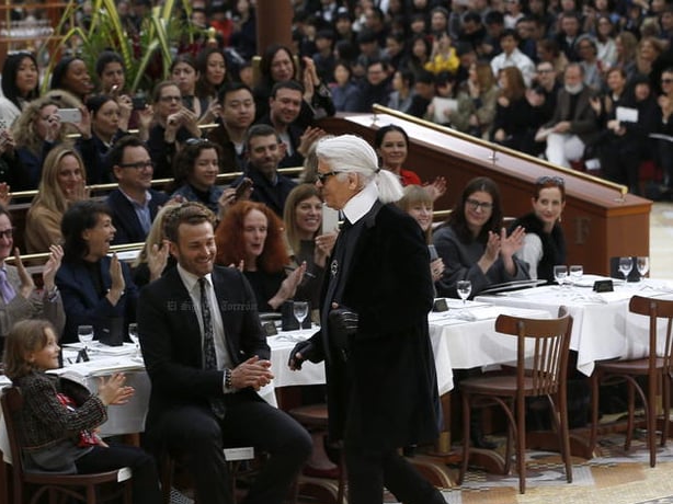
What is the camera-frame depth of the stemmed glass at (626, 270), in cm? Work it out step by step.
Opposite edges: (625, 256), (624, 281)
True size parallel to the image plane ≈ 12.2 cm
Size in pixels = √((625 - 624)² + (281 - 256)²) = 25 px
Focal length ≈ 3520 px
Depth = focal length × true size / size in pixels = 3520 × 12.2 / 25 = 1717.8 cm
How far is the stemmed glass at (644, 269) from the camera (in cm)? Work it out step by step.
Opposite edges: (641, 256), (642, 282)
True size parallel to the image plane ≈ 13.2 cm
Size in pixels = √((642 - 641)² + (282 - 256)²) = 26 px
Depth = focal length × true size / size in pixels = 3520 × 13.2 / 26 = 1787.1 cm
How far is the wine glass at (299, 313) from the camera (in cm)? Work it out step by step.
Opposite edges: (301, 301), (301, 329)
True size parallel to the image plane ≈ 11.9 cm
Size in pixels = 329 - 301 = 28 px
Depth = focal length × true size / size in pixels = 3520 × 11.9 / 28 = 1496.0 cm
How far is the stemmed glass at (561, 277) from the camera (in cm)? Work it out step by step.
Opposite edges: (561, 265), (561, 286)
True size parallel to the image plane ≈ 10.7 cm
Size in pixels = 286 - 265 = 21 px
Depth = focal length × true size / size in pixels = 3520 × 10.7 / 21 = 1793.5 cm
